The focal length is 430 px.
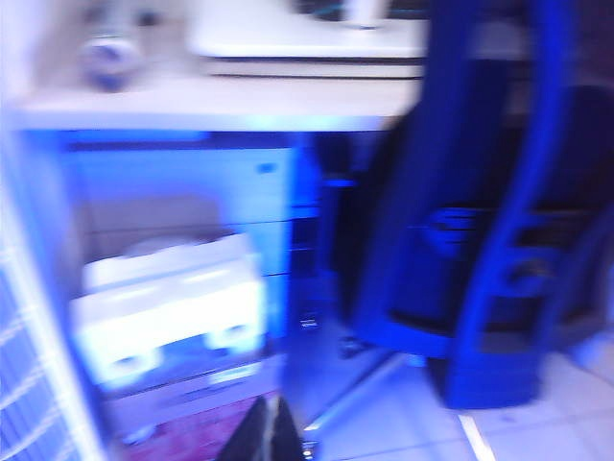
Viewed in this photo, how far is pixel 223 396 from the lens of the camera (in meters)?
0.799

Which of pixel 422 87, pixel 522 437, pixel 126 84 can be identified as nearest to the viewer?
pixel 422 87

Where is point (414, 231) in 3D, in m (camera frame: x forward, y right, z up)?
(0.609, 0.140, 0.000)

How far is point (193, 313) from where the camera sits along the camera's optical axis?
25.23 inches

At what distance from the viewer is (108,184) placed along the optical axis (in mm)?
784

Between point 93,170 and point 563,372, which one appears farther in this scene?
point 563,372

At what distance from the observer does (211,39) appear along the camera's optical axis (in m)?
0.710

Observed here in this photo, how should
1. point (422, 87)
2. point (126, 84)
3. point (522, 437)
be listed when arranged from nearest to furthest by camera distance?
point (422, 87), point (126, 84), point (522, 437)

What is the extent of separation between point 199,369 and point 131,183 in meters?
0.353

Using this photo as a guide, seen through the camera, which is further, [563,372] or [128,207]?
[563,372]

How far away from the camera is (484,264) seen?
585 mm

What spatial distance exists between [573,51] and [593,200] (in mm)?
254

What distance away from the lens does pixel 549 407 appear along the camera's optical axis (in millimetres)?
1094

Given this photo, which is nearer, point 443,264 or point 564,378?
point 443,264

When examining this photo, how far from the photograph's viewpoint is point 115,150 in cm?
75.4

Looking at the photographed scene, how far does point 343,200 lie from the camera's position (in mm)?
753

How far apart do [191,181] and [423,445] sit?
76.6 cm

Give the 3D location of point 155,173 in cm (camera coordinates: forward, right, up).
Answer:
(79.9, -29.1, 10.7)

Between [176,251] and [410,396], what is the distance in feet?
2.296

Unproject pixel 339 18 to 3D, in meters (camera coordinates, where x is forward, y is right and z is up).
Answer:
(0.906, 0.050, 0.441)

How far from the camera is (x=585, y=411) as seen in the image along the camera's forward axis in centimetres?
109.1

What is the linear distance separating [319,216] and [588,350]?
0.958 m

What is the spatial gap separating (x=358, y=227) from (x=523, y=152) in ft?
0.909
